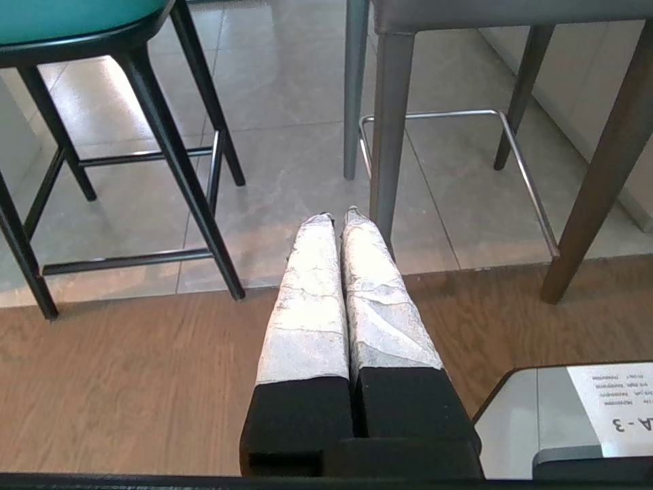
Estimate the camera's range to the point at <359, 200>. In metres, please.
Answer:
It's about 1.019 metres away.
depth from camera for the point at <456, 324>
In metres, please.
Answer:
0.795 metres or so.
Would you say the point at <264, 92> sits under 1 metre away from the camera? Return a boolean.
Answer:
false
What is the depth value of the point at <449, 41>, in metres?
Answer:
The camera is 1.503 metres from the point at <449, 41>.
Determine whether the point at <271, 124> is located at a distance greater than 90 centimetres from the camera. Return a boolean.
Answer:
true
